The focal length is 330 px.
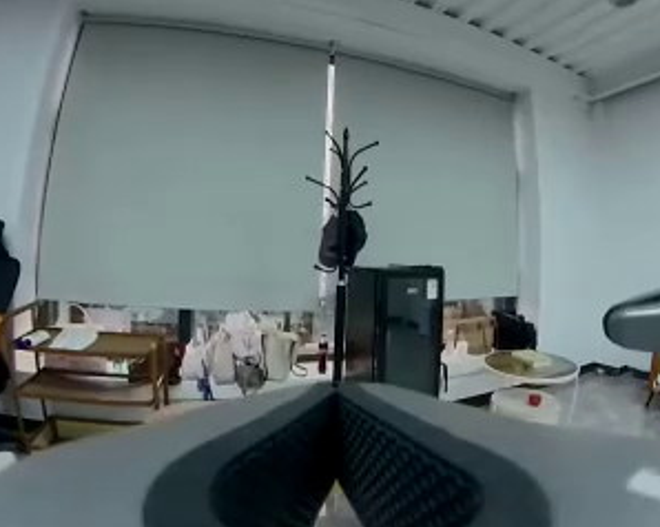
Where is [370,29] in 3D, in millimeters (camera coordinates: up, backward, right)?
(1661, -2028, 290)

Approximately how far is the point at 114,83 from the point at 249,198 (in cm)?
117.9

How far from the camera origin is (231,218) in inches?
79.12

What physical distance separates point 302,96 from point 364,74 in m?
0.536

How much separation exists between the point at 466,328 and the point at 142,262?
7.521 ft

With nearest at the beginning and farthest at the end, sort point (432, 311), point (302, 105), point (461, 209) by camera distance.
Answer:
1. point (432, 311)
2. point (302, 105)
3. point (461, 209)

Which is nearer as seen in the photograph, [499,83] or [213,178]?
[213,178]

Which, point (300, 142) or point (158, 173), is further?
point (300, 142)

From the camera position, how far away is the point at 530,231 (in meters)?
2.632

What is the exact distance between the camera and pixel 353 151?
7.311 feet

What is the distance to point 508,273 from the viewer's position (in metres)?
2.702

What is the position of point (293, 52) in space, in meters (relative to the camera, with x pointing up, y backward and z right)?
(1.495, -2.081, -0.268)

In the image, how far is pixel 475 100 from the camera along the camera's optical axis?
256.4cm

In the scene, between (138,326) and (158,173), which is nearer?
(158,173)

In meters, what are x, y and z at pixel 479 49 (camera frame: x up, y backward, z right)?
(1.703, -2.222, 1.214)

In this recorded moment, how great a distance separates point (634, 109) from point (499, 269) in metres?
2.235

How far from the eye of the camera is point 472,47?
2.207m

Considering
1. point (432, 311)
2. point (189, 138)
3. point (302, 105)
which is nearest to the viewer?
point (432, 311)

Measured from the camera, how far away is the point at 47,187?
1.653 m

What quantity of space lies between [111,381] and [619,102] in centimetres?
476.5

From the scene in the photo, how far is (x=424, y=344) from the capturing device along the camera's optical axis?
1.724m

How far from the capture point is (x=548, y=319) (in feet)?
8.455

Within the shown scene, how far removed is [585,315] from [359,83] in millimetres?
2968
